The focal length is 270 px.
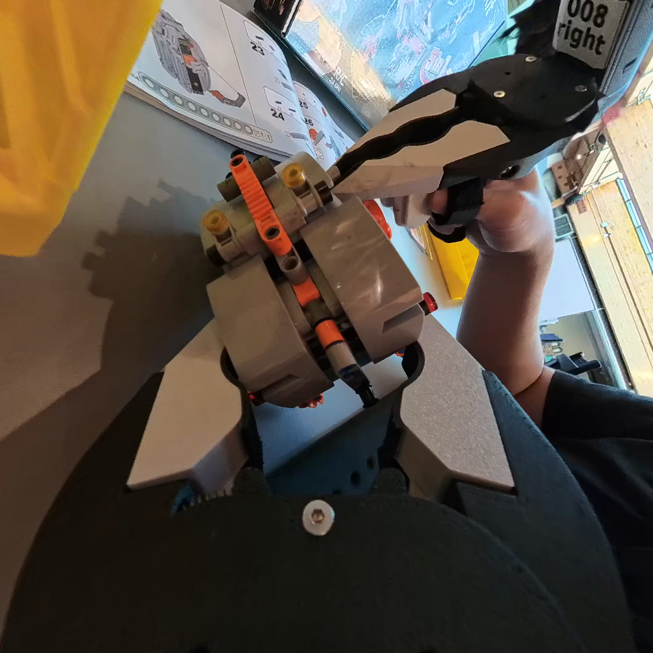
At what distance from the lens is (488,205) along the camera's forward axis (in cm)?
18.4

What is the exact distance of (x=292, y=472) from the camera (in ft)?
0.483

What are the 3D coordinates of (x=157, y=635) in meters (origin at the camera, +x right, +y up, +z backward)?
(-0.024, -0.043, -0.038)

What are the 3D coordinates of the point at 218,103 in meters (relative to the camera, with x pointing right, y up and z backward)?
(-0.075, 0.154, -0.190)

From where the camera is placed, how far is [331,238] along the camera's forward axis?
0.302ft

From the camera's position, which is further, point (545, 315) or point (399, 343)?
point (545, 315)

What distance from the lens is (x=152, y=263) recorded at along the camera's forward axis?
0.132 metres

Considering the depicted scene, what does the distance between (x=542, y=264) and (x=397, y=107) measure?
18.6 centimetres

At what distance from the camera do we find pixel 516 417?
0.239 feet

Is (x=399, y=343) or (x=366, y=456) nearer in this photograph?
(x=399, y=343)

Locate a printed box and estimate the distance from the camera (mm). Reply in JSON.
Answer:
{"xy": [388, 42], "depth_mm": 329}

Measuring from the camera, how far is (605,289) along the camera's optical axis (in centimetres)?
487.4

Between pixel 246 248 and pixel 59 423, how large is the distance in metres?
0.087

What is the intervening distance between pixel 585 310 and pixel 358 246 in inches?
172.08

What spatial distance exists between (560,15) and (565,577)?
0.848 ft

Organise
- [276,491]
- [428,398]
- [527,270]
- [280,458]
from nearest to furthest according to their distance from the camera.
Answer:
[428,398] → [276,491] → [280,458] → [527,270]

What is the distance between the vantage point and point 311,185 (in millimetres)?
98

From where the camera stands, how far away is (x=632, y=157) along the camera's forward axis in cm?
442.5
